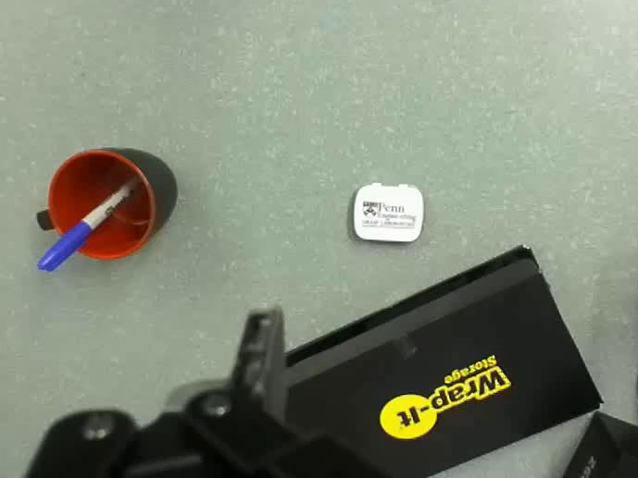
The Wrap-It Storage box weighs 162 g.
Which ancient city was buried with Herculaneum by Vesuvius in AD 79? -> Pompeii was buried along with Herculaneum by the eruption of Vesuvius in AD 79.
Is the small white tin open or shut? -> The small white tin is shut.
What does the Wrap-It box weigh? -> 162 g
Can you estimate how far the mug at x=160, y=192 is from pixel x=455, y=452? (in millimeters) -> 346 mm
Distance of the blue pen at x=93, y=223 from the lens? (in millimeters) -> 554 mm
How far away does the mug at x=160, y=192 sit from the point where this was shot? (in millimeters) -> 559 mm
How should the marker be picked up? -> Gently, by its protruding blue end
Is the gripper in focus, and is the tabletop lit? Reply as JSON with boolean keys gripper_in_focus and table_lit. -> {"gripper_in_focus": false, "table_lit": true}
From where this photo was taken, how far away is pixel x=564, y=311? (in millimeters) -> 600 mm
